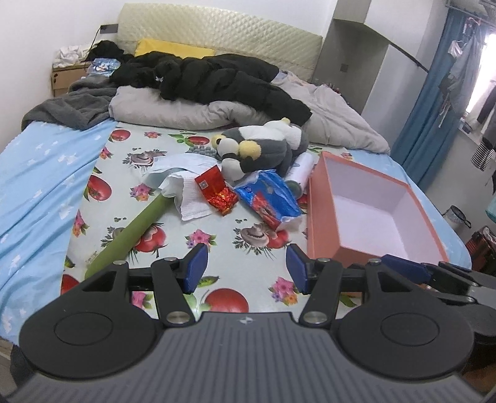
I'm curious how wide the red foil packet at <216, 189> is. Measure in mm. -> About 55mm
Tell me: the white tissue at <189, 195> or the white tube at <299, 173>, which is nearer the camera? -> The white tissue
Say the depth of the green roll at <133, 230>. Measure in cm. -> About 36.7cm
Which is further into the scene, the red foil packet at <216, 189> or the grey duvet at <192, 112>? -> The grey duvet
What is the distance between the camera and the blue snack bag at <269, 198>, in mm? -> About 518mm
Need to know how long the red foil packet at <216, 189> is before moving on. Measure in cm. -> About 9.5cm
